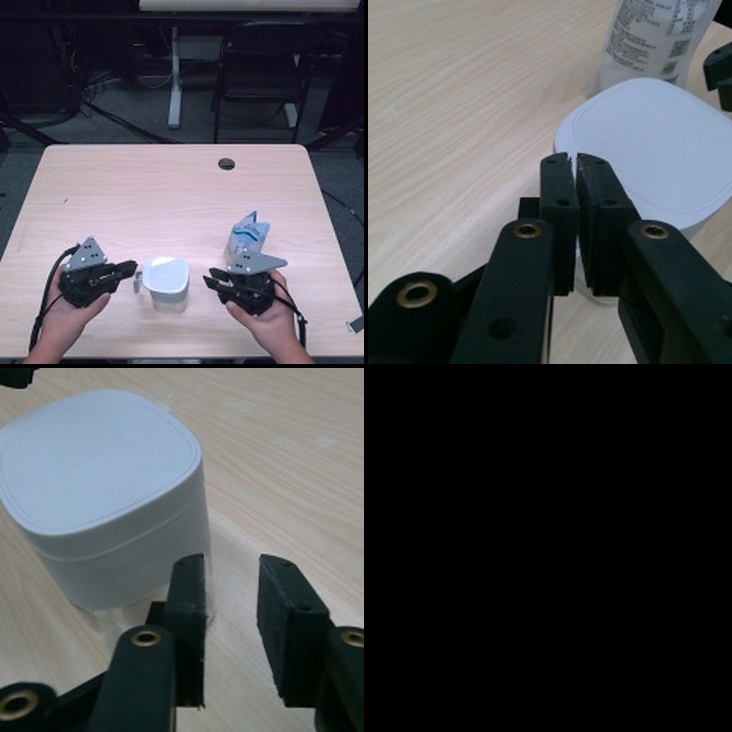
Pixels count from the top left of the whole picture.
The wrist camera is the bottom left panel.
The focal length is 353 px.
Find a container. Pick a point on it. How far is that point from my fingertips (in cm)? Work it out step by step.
Where the fingertips would meet: at (229, 582), depth ≈ 11.2 cm
Container: at (104, 499), depth ≈ 11.7 cm
Ahead = object depth - fingertip depth = 11.7 - 11.2 = 0.5 cm
Right of the fingertips ≈ -4.1 cm
Down from the fingertips ≈ -2.7 cm
Total distance = √(ahead² + right² + down²) = √(0.5² + (-4.1)² + (-2.7)²) = 4.9 cm
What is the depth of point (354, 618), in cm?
20.9
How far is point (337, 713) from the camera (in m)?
0.068
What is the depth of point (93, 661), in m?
0.203
